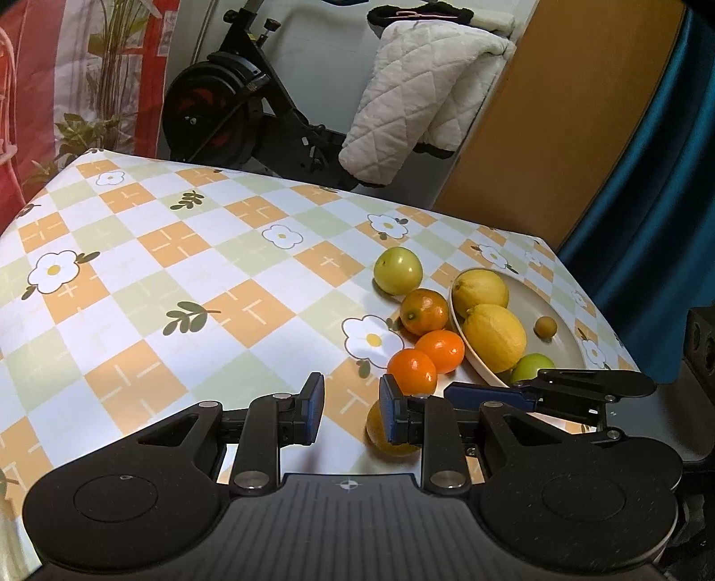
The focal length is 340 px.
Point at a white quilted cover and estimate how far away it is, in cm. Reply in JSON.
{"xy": [435, 71], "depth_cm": 61.3}
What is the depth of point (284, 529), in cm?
4.5
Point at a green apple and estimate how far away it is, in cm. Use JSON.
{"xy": [398, 267], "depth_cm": 30.3}
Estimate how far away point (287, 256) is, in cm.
32.0
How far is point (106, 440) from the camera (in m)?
0.147
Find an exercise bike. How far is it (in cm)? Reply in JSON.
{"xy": [214, 119], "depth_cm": 98.2}
